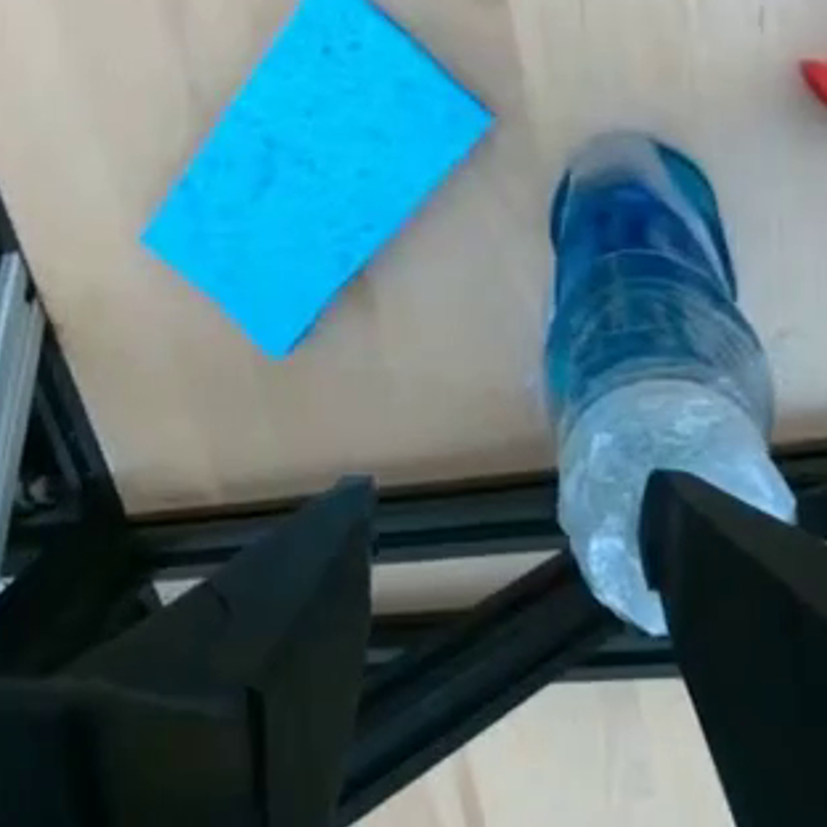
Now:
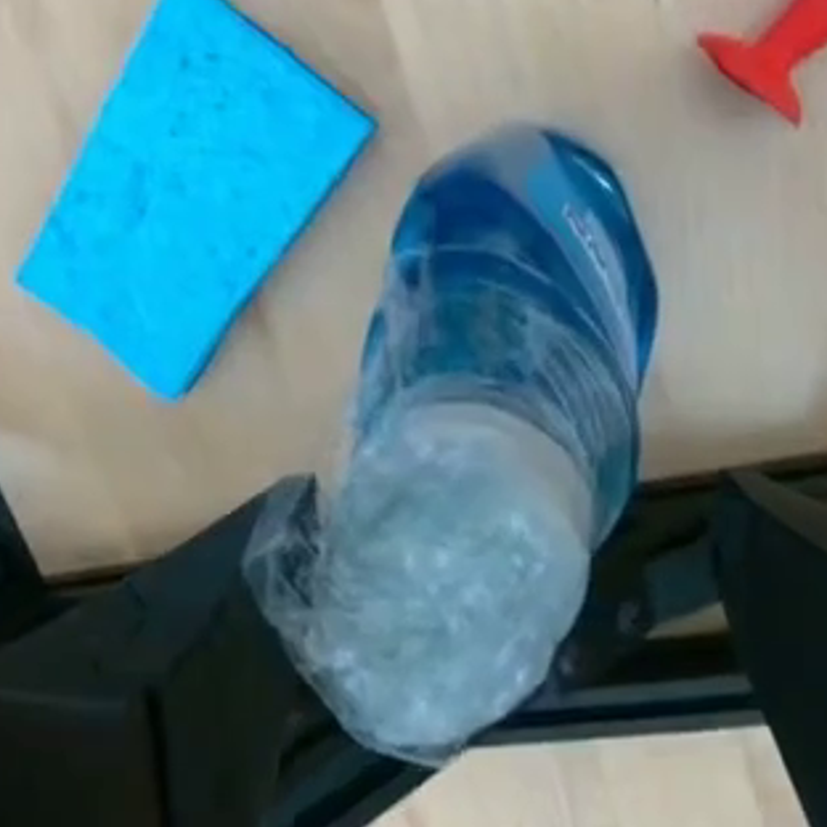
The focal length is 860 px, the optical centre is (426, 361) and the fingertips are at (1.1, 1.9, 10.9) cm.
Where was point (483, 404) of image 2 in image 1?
[692, 385]
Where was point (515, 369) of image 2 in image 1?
[704, 356]
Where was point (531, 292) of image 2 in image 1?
[700, 289]
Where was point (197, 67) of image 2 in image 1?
[337, 54]
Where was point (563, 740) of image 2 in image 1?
[612, 680]
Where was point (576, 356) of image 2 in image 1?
[741, 343]
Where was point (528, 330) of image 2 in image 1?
[707, 322]
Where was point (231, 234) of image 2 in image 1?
[351, 209]
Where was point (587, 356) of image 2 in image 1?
[747, 344]
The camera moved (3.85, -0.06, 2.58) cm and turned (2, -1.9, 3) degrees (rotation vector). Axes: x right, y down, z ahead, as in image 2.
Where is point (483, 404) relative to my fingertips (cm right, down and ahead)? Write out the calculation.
In image 1: (692, 385)
Lens distortion: small
Without the rotation = (692, 385) rotated by (-2, 1.9, -3) degrees = (726, 401)
Parallax in x = 726 - 483 = 243 px
Pixels from centre = 726 - 426 = 300 px
Depth = (focal length * move right - pixels from centre * move ahead) / parallax = (860 * 3.85 - 300 * 2.58) / 243 = (3311 - 774) / 243 = 2537 / 243 = 10.4 cm
Right of the camera = (x - centre x) * depth / focal length = (483 - 426) * 10.4 / 860 = 0.7 cm
Down from the camera = (y - centre y) * depth / focal length = (404 - 361) * 10.4 / 860 = 0.5 cm
From the fingertips = (right, down, depth) - fingertips = (0.7, 0.5, 10.4) - (1.1, 1.9, 10.9) = (-0.4, -1.4, -0.5) cm
Is that point where the fingertips would close? maybe
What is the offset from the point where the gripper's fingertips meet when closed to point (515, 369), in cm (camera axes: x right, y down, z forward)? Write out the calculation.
In image 1: (704, 356)
Lens distortion: small
Without the rotation = (704, 356) rotated by (-2, 1.9, -3) degrees = (736, 371)
Parallax in x = 736 - 515 = 221 px
Pixels from centre = 736 - 426 = 310 px
Depth = (focal length * move right - pixels from centre * move ahead) / parallax = (860 * 3.85 - 310 * 2.58) / 221 = (3311 - 799.8) / 221 = 2511.2 / 221 = 11.4 cm
Right of the camera = (x - centre x) * depth / focal length = (515 - 426) * 11.4 / 860 = 1.2 cm
Down from the camera = (y - centre y) * depth / focal length = (369 - 361) * 11.4 / 860 = 0.1 cm
From the fingertips = (right, down, depth) - fingertips = (1.2, 0.1, 11.4) - (1.1, 1.9, 10.9) = (0.1, -1.8, 0.5) cm
Is that point where the fingertips would close? maybe
